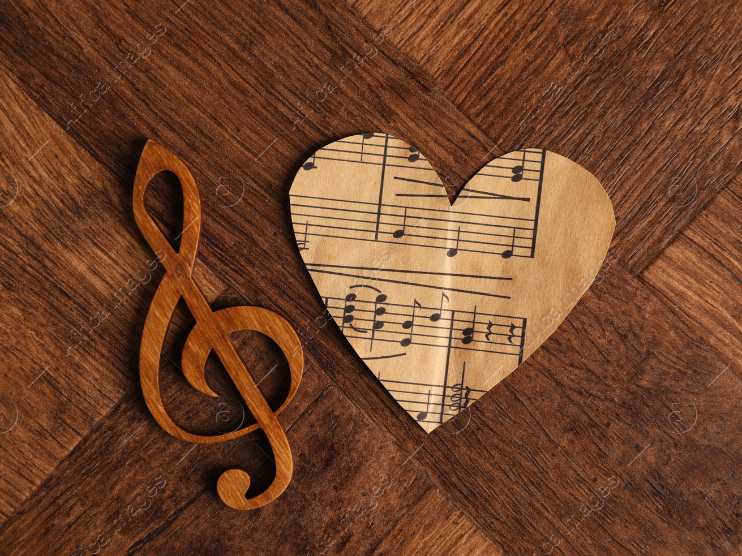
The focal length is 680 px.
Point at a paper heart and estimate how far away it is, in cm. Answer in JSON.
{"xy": [445, 261], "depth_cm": 13.9}
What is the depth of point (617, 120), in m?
0.142
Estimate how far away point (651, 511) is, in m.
0.142
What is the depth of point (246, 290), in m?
0.141
